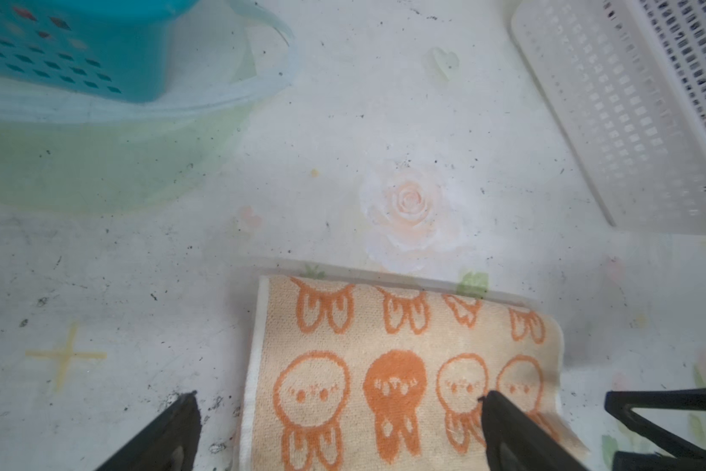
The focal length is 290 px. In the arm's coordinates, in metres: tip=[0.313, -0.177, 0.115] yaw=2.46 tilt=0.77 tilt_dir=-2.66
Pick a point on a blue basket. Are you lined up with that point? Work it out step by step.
Blue basket: at (92, 47)
Spot straight below the gripper: (288, 370)
Gap right in the picture: about -0.101 m
Gap up in the picture: about 0.138 m
Picture right, in the arm's axes = (cos(yaw), sin(yaw)) = (cos(2.46), sin(2.46)) = (-0.777, 0.630)
Picture up, in the arm's axes = (-sin(yaw), cos(yaw)) = (-0.630, -0.777)
Move = gap right * picture right + gap up * picture up = -0.101 * (-0.777, 0.630) + 0.138 * (-0.630, -0.777) = (-0.008, -0.171) m
Goal = tip + move = (0.313, -0.177) + (-0.008, -0.171) = (0.305, -0.348) m
Length of the move = sqrt((-0.008)^2 + (-0.171)^2) = 0.171 m
Lined up (within 0.02 m)? 0.171 >= 0.02, so no
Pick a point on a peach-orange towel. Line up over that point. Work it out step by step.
Peach-orange towel: at (373, 365)
Spot straight below the gripper: (288, 370)
Gap right in the picture: about 0.059 m
Gap up in the picture: about -0.001 m
Picture right, in the arm's axes = (cos(yaw), sin(yaw)) = (cos(2.46), sin(2.46)) = (-0.777, 0.630)
Picture up, in the arm's axes = (-sin(yaw), cos(yaw)) = (-0.630, -0.777)
Move = gap right * picture right + gap up * picture up = 0.059 * (-0.777, 0.630) + (-0.001) * (-0.630, -0.777) = (-0.045, 0.038) m
Goal = tip + move = (0.313, -0.177) + (-0.045, 0.038) = (0.268, -0.139) m
Length of the move = sqrt((-0.045)^2 + 0.038^2) = 0.059 m
Lined up to begin with (within 0.02 m)? 0.059 >= 0.02, so no
